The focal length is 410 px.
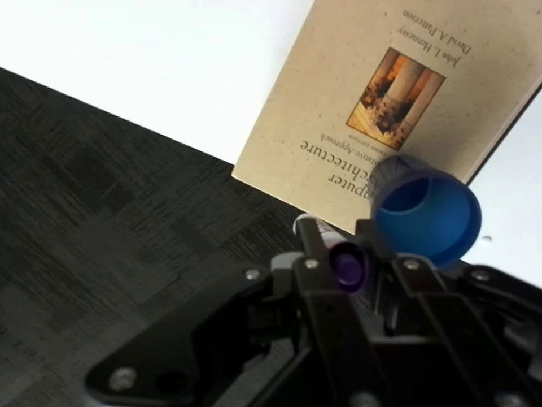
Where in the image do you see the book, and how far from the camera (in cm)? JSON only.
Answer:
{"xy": [402, 98], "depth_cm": 34.2}

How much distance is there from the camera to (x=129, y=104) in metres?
0.450

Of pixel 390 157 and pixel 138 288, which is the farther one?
pixel 138 288

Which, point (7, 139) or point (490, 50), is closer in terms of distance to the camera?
point (490, 50)

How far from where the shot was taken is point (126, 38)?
42.3cm

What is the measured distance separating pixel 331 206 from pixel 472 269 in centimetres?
25.8

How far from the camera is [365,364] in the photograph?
3.05 inches

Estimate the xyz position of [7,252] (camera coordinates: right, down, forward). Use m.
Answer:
(-0.819, 0.154, 1.271)

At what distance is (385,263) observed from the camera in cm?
13.5

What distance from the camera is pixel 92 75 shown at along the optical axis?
0.440m

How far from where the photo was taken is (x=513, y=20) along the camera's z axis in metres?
0.315

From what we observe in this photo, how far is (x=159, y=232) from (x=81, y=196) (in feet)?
0.798

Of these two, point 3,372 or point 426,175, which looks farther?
point 3,372

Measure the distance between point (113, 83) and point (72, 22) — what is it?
0.225 feet

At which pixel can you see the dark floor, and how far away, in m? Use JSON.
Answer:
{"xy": [125, 198], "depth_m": 1.177}

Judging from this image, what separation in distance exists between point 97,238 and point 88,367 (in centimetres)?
52.7

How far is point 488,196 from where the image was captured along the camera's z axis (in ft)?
1.549

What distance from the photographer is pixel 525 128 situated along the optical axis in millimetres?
441

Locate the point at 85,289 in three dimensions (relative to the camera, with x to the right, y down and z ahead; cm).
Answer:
(-59.1, 27.3, 130.8)
